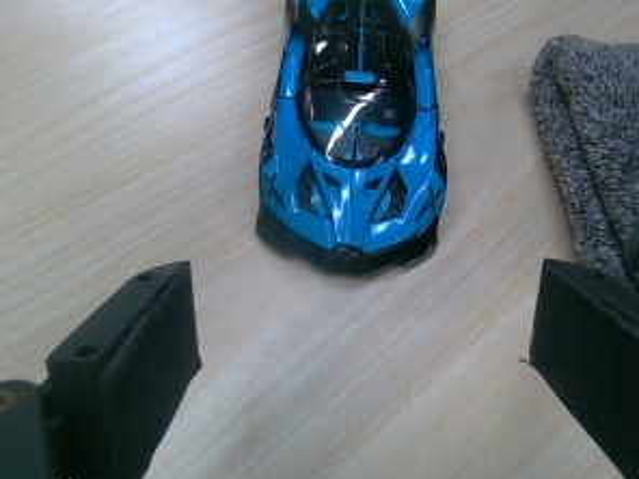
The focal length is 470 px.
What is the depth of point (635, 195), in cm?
17.3
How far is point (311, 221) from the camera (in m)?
0.16
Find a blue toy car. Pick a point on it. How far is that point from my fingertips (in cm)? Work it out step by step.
Where the fingertips would meet: pixel (359, 290), depth: about 11.4 cm
Blue toy car: pixel (352, 160), depth: about 16.5 cm
Forward = object depth - fingertip depth = 16.5 - 11.4 = 5.1 cm
Right of the fingertips: about 0.2 cm
Down from the fingertips: about -4.2 cm
Straight-line distance = sqrt(forward^2 + right^2 + down^2) = sqrt(5.1^2 + 0.2^2 + (-4.2)^2) = 6.6 cm
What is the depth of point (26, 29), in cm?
22.2
